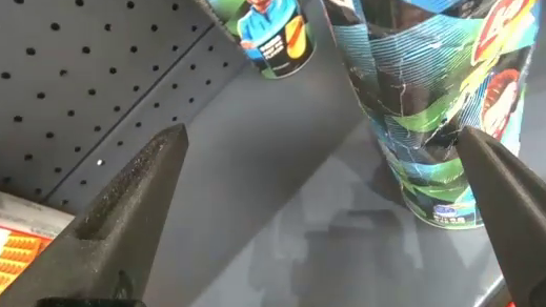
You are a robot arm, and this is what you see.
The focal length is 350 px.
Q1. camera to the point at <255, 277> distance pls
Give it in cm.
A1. 25.2 cm

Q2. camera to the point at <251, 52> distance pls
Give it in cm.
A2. 30.3 cm

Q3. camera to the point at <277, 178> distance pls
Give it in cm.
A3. 28.4 cm

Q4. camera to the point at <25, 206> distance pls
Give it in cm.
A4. 29.2 cm

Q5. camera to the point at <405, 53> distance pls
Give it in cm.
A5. 9.7 cm

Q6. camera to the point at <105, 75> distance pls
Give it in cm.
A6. 29.5 cm

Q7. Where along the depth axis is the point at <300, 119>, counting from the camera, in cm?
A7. 30.1 cm

